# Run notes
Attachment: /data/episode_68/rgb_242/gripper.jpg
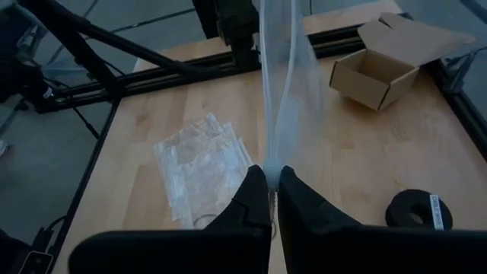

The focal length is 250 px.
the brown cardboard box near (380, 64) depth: 46.7 centimeters
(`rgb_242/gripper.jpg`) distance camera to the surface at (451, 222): 30.2 centimeters
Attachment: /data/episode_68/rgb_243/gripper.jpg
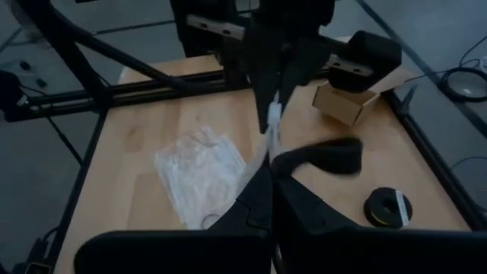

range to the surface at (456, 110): 148.0 centimeters
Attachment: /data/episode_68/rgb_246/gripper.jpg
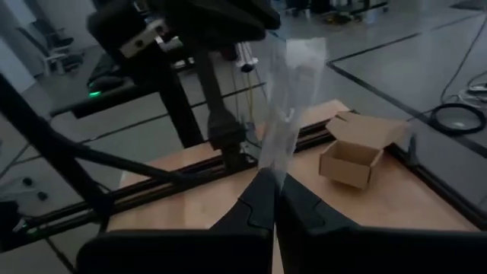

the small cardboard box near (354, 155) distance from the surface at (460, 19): 358.9 centimeters
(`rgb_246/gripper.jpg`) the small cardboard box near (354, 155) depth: 57.8 centimeters
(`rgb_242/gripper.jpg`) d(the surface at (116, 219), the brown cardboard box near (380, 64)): 57.7 centimeters
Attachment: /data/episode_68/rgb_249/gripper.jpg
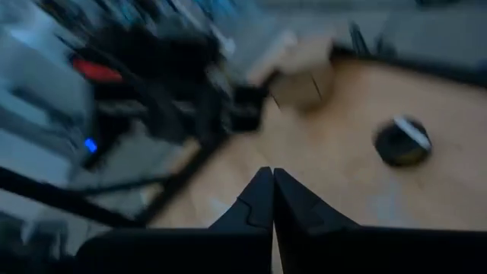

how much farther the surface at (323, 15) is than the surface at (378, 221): 185.0 centimeters
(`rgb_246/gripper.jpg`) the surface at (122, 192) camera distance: 66.9 centimeters
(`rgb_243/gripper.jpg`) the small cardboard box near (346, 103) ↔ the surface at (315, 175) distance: 16.2 centimeters
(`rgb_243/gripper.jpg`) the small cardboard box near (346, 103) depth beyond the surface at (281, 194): 42.7 centimeters
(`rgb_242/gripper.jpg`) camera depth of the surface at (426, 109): 43.3 centimeters
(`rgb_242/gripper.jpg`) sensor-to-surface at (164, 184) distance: 47.3 centimeters
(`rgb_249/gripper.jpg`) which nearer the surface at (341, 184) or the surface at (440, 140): The surface at (440, 140)
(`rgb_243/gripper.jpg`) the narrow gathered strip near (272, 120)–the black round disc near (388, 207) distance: 35.3 centimeters
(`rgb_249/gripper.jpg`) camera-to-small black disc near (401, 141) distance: 34.3 centimeters
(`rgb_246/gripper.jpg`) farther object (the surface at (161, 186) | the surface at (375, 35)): The surface at (375, 35)
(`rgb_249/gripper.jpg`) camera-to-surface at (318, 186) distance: 42.7 centimeters
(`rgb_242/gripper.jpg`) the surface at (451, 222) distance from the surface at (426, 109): 21.3 centimeters
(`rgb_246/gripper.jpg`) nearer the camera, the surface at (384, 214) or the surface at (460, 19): The surface at (384, 214)
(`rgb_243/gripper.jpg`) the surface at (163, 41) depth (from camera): 221.3 centimeters
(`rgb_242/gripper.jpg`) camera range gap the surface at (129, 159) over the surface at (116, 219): 7.9 centimeters
